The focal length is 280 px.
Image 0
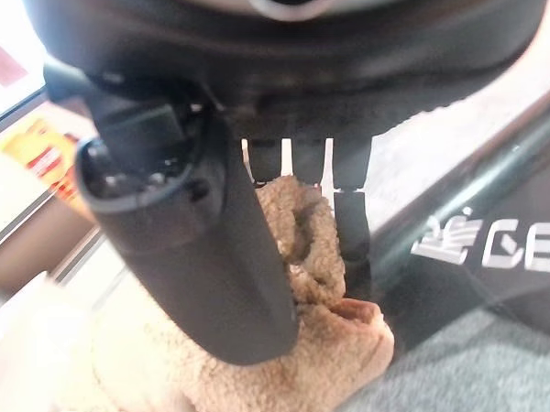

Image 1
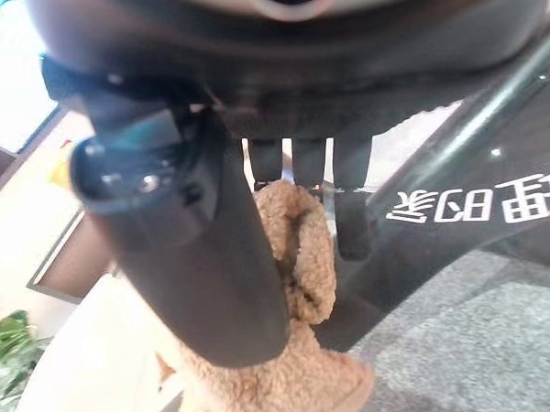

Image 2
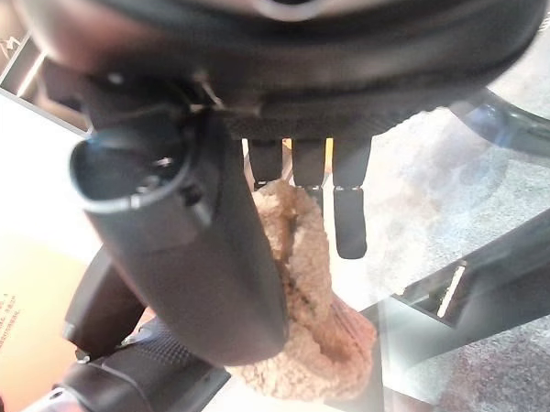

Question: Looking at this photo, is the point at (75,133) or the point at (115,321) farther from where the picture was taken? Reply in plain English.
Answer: The point at (75,133) is more distant.

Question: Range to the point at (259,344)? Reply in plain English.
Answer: Roughly 3.0 in from the viewpoint.

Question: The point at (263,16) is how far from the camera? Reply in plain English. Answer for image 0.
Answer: About 1.7 in.

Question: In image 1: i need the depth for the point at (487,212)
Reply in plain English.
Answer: It's 5.2 in away.

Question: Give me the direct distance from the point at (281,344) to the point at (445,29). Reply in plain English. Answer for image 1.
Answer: Estimated: 3.1 in.

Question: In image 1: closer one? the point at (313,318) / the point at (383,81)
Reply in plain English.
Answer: That would be the point at (383,81).

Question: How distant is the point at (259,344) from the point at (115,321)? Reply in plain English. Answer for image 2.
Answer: I'd say 5.4 in.

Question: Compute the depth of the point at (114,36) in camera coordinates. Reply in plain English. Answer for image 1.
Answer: I'd estimate 1.7 in.

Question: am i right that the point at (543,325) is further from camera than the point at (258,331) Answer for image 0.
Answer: yes

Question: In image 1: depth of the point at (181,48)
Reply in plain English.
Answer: That's 1.8 in.

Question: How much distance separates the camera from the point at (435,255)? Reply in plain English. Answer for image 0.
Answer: The camera is 4.8 in from the point at (435,255).

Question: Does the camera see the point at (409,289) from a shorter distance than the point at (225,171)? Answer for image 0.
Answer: no

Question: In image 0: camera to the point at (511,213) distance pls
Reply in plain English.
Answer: Close to 4.6 in.

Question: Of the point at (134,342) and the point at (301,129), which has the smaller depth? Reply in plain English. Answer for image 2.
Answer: The point at (301,129), by the look of it.

